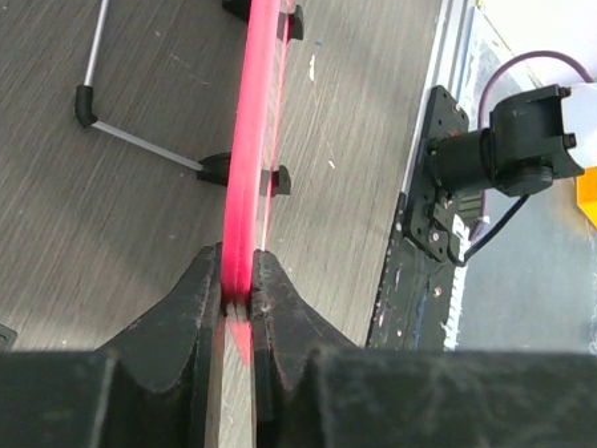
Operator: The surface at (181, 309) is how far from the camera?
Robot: 10.0 cm.
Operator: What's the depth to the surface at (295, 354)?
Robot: 8.1 cm.
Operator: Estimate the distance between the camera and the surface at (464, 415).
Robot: 3.3 cm.
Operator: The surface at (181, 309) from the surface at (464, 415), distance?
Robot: 7.3 cm.
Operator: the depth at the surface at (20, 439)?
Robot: 3.1 cm.
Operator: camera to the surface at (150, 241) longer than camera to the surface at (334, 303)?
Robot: No.
